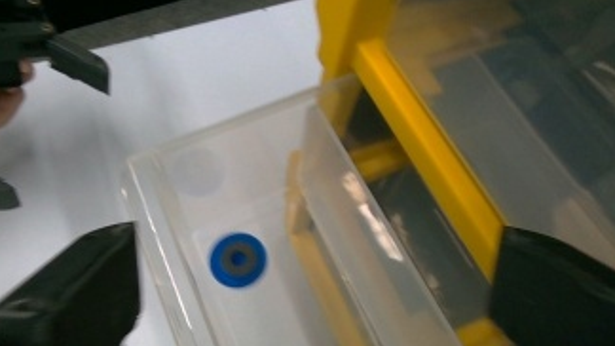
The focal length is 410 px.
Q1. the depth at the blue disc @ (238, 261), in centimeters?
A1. 20.4

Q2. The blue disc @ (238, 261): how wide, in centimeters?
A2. 2.8

